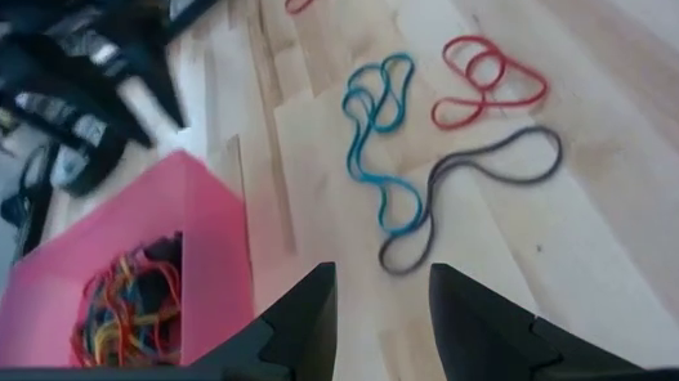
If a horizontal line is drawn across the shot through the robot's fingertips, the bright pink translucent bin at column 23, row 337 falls below it.
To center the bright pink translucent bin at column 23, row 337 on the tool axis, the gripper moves 30.9 centimeters to the left and 18.7 centimeters down.
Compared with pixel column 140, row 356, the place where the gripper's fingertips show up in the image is higher.
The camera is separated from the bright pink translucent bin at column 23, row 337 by 38.1 centimeters.
